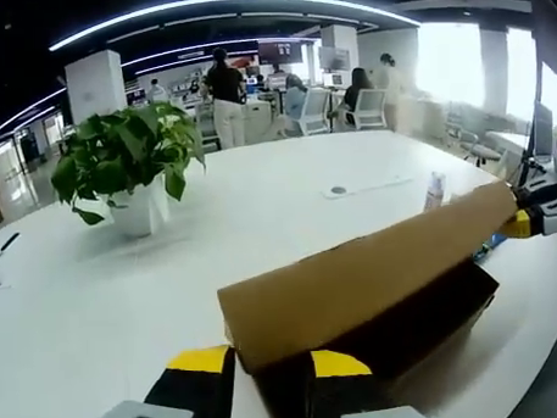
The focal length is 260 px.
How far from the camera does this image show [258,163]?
2.871 feet

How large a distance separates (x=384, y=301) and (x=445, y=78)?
17.698 feet

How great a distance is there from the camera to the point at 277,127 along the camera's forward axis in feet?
9.94

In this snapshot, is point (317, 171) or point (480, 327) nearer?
point (480, 327)

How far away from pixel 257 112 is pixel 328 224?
2.74 metres

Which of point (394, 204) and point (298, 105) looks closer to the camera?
point (394, 204)

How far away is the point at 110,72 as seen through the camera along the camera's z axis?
3.84 m

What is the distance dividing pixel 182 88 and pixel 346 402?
6.94 m

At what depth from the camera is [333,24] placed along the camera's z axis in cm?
468.3

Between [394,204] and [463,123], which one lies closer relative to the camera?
[394,204]

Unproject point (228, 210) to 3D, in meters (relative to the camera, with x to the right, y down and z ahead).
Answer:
(-0.119, 0.002, 0.604)

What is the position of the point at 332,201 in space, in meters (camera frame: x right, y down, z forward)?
(0.127, -0.018, 0.600)

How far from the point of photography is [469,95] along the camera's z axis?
10.829 feet

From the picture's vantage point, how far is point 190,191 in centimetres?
72.4

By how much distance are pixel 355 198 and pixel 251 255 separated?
306 mm

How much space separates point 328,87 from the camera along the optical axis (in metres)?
3.42

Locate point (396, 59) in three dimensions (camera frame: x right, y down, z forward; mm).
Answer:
(2599, -3356, 4532)

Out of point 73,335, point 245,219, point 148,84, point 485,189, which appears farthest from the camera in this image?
point 148,84

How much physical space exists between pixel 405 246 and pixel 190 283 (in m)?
0.35

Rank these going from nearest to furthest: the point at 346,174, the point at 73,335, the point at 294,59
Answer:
the point at 73,335
the point at 346,174
the point at 294,59

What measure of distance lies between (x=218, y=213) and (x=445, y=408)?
0.57 meters

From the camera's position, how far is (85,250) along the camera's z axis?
0.50 m

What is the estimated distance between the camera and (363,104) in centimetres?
282.9
